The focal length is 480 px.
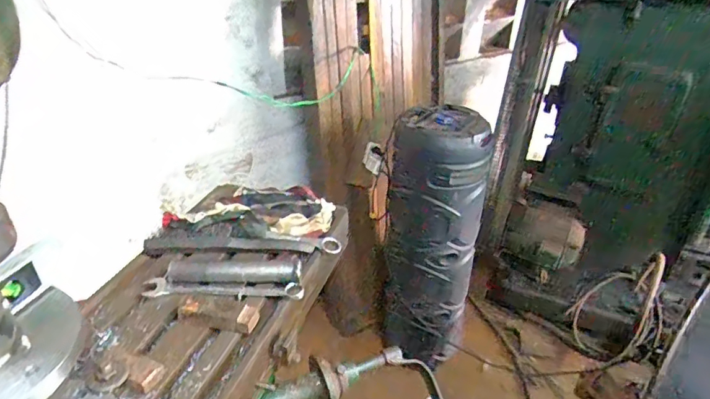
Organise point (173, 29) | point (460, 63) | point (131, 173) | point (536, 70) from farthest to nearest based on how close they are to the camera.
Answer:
point (460, 63), point (536, 70), point (131, 173), point (173, 29)

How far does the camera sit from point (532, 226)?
5.911ft

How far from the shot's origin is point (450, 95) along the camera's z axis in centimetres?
227.9

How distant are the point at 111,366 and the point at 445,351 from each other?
1278mm

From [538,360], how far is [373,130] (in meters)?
1.057

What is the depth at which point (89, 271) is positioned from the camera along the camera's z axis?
1536 millimetres

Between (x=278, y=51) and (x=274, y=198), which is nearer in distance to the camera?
(x=274, y=198)

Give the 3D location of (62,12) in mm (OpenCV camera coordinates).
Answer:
(-753, -481, 1244)

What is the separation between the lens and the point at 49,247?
4.777 feet

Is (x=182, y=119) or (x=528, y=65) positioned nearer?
(x=182, y=119)

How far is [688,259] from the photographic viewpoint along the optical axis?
6.689 feet

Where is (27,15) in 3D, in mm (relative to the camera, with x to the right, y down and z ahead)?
(-789, -445, 1166)

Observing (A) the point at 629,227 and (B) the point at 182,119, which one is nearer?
(B) the point at 182,119

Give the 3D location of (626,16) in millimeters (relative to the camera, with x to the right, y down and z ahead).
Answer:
(836, -564, 1482)

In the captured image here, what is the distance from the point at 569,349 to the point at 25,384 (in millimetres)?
1828

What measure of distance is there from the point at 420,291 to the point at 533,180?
752 millimetres

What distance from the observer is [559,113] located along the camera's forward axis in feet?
6.558

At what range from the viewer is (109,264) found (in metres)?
1.562

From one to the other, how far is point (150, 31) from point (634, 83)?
1.553m

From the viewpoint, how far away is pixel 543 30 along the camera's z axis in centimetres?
158.4

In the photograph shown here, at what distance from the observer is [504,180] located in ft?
6.416

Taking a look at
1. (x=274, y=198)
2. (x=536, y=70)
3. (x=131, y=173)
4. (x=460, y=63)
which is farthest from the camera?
(x=460, y=63)

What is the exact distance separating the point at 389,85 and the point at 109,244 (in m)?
1.052
